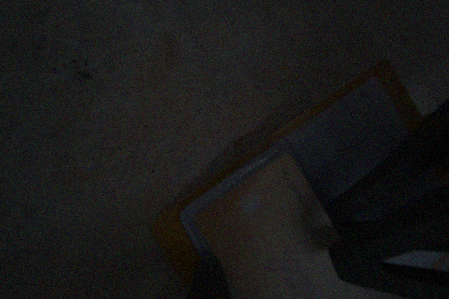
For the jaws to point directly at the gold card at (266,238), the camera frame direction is up.
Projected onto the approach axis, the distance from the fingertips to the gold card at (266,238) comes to 0.2 inches.
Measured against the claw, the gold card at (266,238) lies right.
